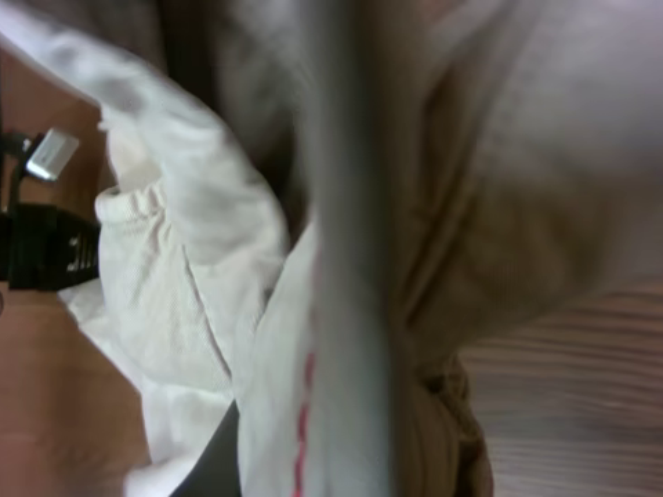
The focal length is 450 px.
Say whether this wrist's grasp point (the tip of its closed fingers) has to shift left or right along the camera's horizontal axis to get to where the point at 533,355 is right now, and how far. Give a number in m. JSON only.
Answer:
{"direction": "right", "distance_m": 0.117}

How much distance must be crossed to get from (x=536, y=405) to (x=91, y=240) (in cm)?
34.3

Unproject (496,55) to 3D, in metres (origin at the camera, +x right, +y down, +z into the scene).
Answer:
(0.085, -0.100, 0.238)

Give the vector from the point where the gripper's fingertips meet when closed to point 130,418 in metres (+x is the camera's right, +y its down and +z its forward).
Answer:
(-0.191, 0.134, 0.333)

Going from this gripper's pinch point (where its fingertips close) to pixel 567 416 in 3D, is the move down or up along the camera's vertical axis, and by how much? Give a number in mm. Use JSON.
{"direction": "down", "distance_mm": 54}

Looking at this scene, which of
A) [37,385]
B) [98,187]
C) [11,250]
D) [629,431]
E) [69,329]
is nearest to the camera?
[629,431]

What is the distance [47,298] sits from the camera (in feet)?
1.620

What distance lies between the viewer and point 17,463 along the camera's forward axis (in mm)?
551

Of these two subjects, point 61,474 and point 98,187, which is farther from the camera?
point 61,474

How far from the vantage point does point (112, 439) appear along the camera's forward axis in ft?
1.457

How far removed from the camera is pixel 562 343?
9.65 inches

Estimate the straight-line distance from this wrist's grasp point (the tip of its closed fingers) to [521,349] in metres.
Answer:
0.197

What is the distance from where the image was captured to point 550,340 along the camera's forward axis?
0.813 feet

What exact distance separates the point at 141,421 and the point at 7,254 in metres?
0.200

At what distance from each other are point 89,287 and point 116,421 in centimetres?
15.6

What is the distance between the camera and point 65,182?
1.528 feet

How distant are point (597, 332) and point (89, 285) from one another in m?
0.372

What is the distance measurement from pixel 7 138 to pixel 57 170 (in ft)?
0.843

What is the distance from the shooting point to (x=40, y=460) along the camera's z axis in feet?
1.707

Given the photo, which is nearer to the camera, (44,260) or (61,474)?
(44,260)

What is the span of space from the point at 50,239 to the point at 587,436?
38.2 centimetres

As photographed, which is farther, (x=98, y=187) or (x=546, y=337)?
(x=98, y=187)

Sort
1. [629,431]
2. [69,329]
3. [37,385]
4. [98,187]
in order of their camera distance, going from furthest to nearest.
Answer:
[37,385] > [69,329] > [98,187] > [629,431]

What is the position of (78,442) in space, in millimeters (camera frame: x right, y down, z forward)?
(-283, 217, 477)

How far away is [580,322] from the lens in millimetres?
240

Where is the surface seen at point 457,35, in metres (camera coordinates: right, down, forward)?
(0.069, -0.118, 0.252)

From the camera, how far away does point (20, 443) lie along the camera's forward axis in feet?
1.787
